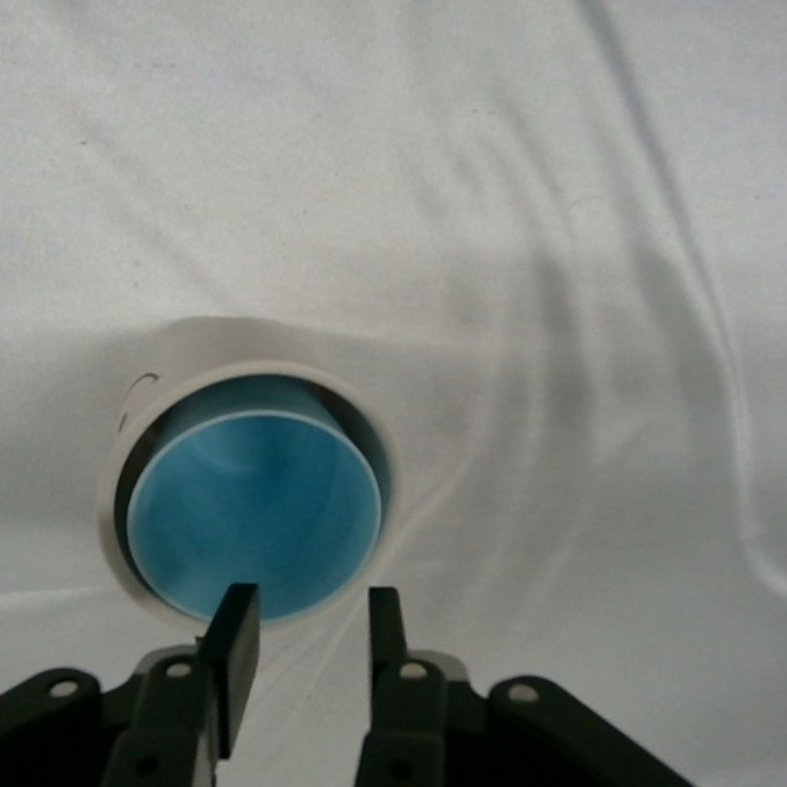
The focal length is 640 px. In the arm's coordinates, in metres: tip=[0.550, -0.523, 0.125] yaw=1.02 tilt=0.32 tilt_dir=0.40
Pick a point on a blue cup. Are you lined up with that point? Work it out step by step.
Blue cup: pixel (254, 491)
Going straight down, the gripper lands at: (261, 491)
Error right in the image ~ -0.003 m
Error up in the image ~ -0.001 m
Image right, in the arm's axes = (cos(yaw), sin(yaw)) = (cos(1.02), sin(1.02)) = (0.523, 0.852)
Image up, in the arm's axes = (-sin(yaw), cos(yaw)) = (-0.852, 0.523)
Move = error right * image right + error up * image up = -0.003 * (0.523, 0.852) + (-0.001) * (-0.852, 0.523) = (-0.001, -0.003) m
Goal = tip + move = (0.550, -0.523) + (-0.001, -0.003) = (0.549, -0.526) m
Distance to move = sqrt((-0.001)**2 + (-0.003)**2) = 0.003 m
Lined up (within 0.02 m)? 0.003 < 0.02, so yes
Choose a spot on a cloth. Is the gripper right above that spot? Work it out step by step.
Cloth: pixel (568, 228)
Going straight down, the gripper lands at: (261, 491)
Error right in the image ~ 0.147 m
Error up in the image ~ 0.100 m
Image right, in the arm's axes = (cos(yaw), sin(yaw)) = (cos(1.02), sin(1.02)) = (0.523, 0.852)
Image up, in the arm's axes = (-sin(yaw), cos(yaw)) = (-0.852, 0.523)
Move = error right * image right + error up * image up = 0.147 * (0.523, 0.852) + 0.100 * (-0.852, 0.523) = (-0.008, 0.178) m
Goal = tip + move = (0.550, -0.523) + (-0.008, 0.178) = (0.542, -0.345) m
Distance to move = sqrt((-0.008)**2 + 0.178**2) = 0.178 m
Lined up (within 0.02 m)? 0.178 >= 0.02, so no
